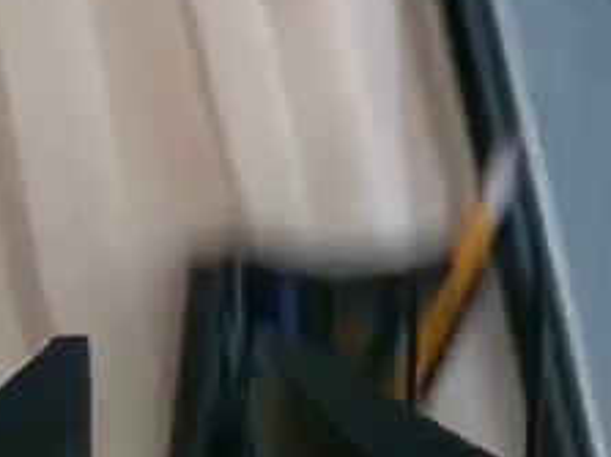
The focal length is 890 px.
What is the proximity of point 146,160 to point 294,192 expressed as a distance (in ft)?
0.243

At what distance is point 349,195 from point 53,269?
0.492ft

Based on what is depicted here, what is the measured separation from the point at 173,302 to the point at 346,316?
8.4 centimetres

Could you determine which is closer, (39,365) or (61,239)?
(39,365)

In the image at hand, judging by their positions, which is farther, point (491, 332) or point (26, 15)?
point (491, 332)

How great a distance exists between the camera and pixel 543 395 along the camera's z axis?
0.478m

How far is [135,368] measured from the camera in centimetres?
38.0

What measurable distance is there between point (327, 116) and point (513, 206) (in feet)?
0.348

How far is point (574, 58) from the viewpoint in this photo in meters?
1.653

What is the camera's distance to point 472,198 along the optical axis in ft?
1.566

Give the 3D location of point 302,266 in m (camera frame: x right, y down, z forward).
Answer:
(-0.003, 0.018, 0.424)

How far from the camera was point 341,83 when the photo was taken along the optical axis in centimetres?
44.8

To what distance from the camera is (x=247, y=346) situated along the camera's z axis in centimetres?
39.8

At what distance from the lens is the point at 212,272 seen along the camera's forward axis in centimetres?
39.9

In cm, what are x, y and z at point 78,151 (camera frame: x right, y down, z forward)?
(-9.9, -3.4, 37.9)

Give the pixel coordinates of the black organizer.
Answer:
(289, 321)

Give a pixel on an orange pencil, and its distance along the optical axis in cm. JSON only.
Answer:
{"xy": [458, 277], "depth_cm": 46.5}

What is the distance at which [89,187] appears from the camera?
14.96 inches
